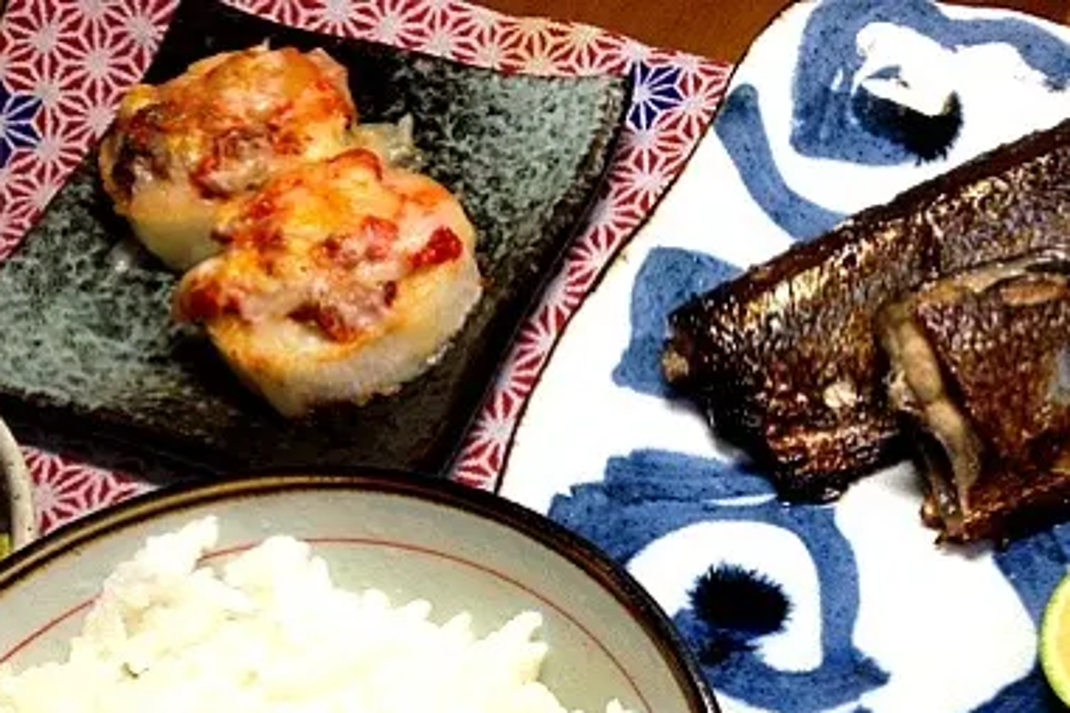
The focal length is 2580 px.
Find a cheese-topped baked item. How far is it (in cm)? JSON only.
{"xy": [335, 282], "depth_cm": 50.3}
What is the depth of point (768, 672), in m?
0.439
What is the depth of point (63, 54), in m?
0.580
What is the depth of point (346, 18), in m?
0.579
